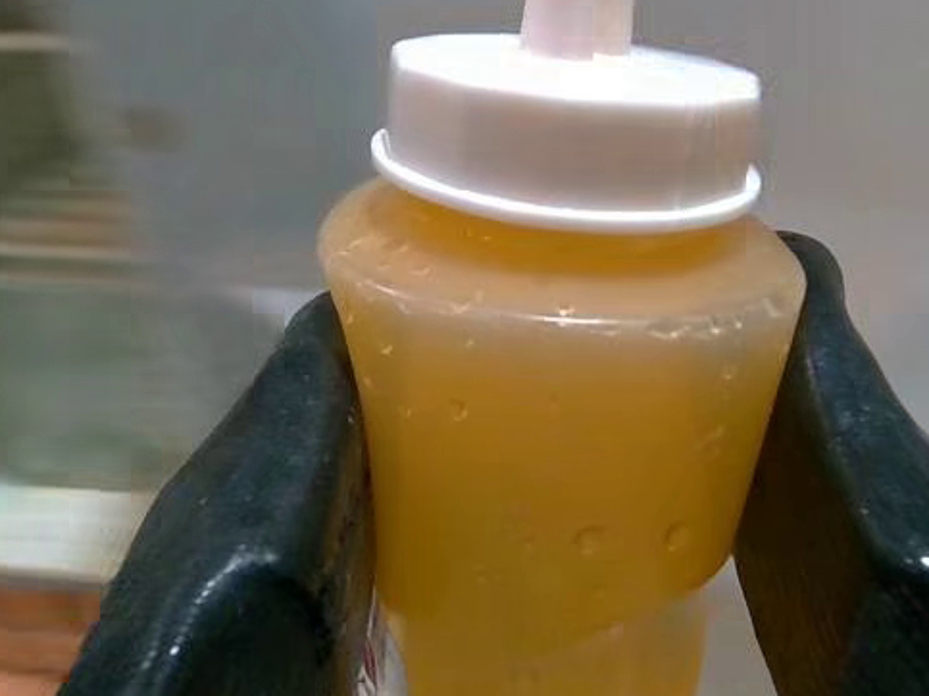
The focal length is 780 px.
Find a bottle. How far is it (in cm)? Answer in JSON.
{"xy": [566, 300], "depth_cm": 6.0}
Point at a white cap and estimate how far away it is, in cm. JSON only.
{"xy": [549, 127], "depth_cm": 5.9}
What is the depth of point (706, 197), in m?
0.064
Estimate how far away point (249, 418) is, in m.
0.063
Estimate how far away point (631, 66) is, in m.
0.065
